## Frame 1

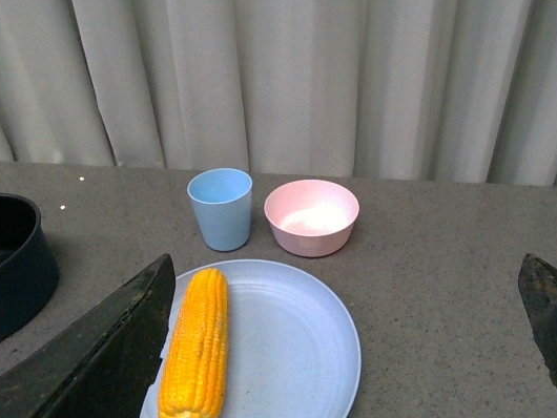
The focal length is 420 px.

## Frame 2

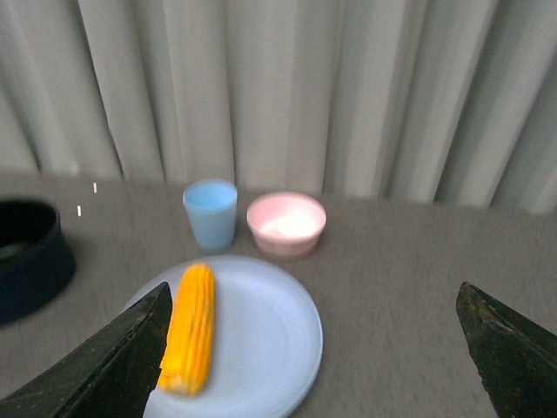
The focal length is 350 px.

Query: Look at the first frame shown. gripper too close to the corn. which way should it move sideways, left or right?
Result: right
